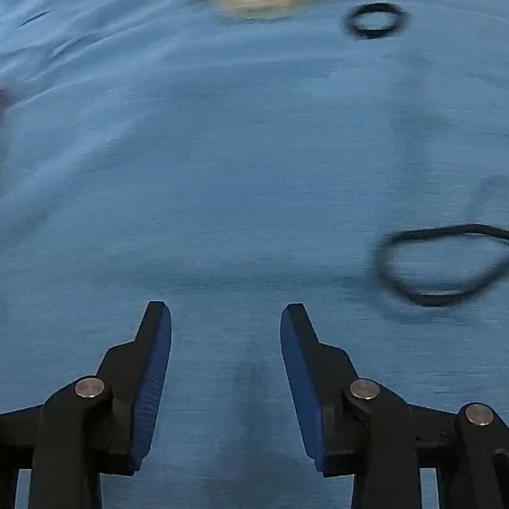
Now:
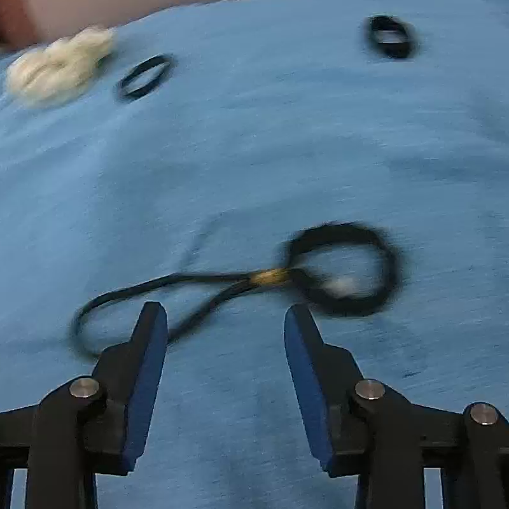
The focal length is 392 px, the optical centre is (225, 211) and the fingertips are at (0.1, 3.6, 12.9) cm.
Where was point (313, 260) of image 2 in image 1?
out of view
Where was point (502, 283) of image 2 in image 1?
out of view
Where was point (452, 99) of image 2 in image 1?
out of view
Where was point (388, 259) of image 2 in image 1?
out of view
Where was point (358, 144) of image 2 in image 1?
out of view
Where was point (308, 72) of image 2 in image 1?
out of view
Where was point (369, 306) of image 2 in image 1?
out of view
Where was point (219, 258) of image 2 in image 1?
[501, 217]
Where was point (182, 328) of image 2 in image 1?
[491, 276]
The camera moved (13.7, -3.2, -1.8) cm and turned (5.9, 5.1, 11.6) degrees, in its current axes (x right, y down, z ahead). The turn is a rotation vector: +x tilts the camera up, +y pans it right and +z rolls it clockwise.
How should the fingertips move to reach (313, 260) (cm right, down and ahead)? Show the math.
In image 1: out of view, so can't triangulate
Estimated depth ≈ 18.8 cm
Right of the camera = (x - centre x) * depth / focal length = (313 - 225) * 18.8 / 392 = 4.2 cm
Down from the camera = (y - centre y) * depth / focal length = (260 - 211) * 18.8 / 392 = 2.4 cm
From the fingertips = (right, down, depth) - fingertips = (4.2, 2.4, 18.8) - (0.1, 3.6, 12.9) = (4.1, -1.2, 5.9) cm
Between the fingers? no
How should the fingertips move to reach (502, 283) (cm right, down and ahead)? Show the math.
In image 1: out of view, so can't triangulate
Estimated depth ≈ 15.2 cm
Right of the camera ≈ 13.4 cm
Down from the camera ≈ 3.5 cm
From the fingertips = (right, down, depth) - fingertips = (13.4, 3.5, 15.2) - (0.1, 3.6, 12.9) = (13.3, -0.1, 2.3) cm
Between the fingers? no
